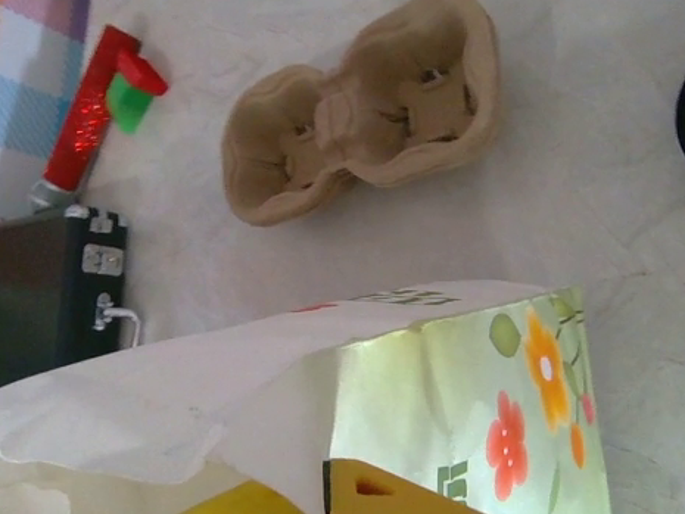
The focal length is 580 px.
(1) Please report the distance between the lens and the spot at pixel x=491, y=357. Answer in inches.
Solution: 7.6 in
(2) Which one is closer up, the spot at pixel x=130, y=44 or the spot at pixel x=193, y=324?
Solution: The spot at pixel x=193, y=324
(3) Work out how far the spot at pixel x=214, y=234 is from the camera's viewpoint. Answer in inches.
Solution: 20.3 in
(4) how far apart the spot at pixel x=388, y=109 and the spot at pixel x=214, y=234
Answer in inches.
Solution: 8.2 in
(5) Let me know the depth of the spot at pixel x=483, y=49. Answer in inches.
Solution: 12.6 in
(6) Given the spot at pixel x=388, y=109 and the spot at pixel x=414, y=502, return the one farther from the camera.
Solution: The spot at pixel x=388, y=109
(7) Could you tell me how far apart the spot at pixel x=483, y=49 and the spot at pixel x=414, y=502 really are (inches)?
Solution: 11.5 in
